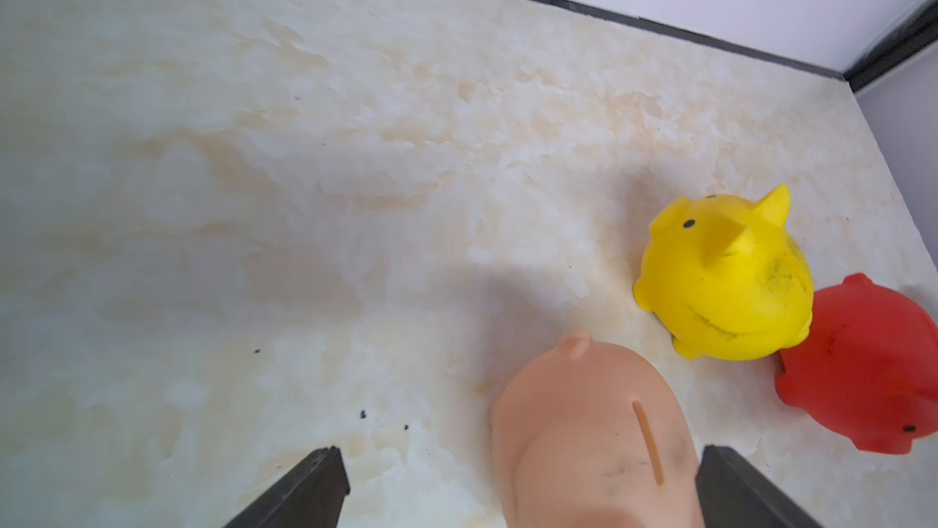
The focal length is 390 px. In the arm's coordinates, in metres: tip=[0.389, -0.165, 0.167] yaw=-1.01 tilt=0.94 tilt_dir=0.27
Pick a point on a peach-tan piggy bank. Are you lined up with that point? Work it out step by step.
Peach-tan piggy bank: at (592, 447)
Where the gripper would land if it went straight down: (422, 452)
Error right in the picture ≈ 0.057 m
Error up in the picture ≈ 0.004 m
Picture right, in the arm's axes = (cos(yaw), sin(yaw)) = (cos(-1.01), sin(-1.01)) = (0.532, -0.847)
Picture up, in the arm's axes = (-sin(yaw), cos(yaw)) = (0.847, 0.532)
Move = error right × picture right + error up × picture up = 0.057 × (0.532, -0.847) + 0.004 × (0.847, 0.532) = (0.034, -0.046) m
Target = tip + move = (0.389, -0.165) + (0.034, -0.046) = (0.423, -0.211) m
Length of the move = √(0.034² + (-0.046)²) = 0.057 m
Lined up (within 0.02 m)? 0.057 ≥ 0.02, so no
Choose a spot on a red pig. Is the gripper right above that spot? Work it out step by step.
Red pig: at (873, 377)
Where the gripper would land if it went straight down: (422, 452)
Error right in the picture ≈ 0.302 m
Error up in the picture ≈ 0.044 m
Picture right, in the arm's axes = (cos(yaw), sin(yaw)) = (cos(-1.01), sin(-1.01)) = (0.532, -0.847)
Picture up, in the arm's axes = (-sin(yaw), cos(yaw)) = (0.847, 0.532)
Move = error right × picture right + error up × picture up = 0.302 × (0.532, -0.847) + 0.044 × (0.847, 0.532) = (0.198, -0.232) m
Target = tip + move = (0.389, -0.165) + (0.198, -0.232) = (0.587, -0.397) m
Length of the move = √(0.198² + (-0.232)²) = 0.305 m
Lined up (within 0.02 m)? 0.305 ≥ 0.02, so no
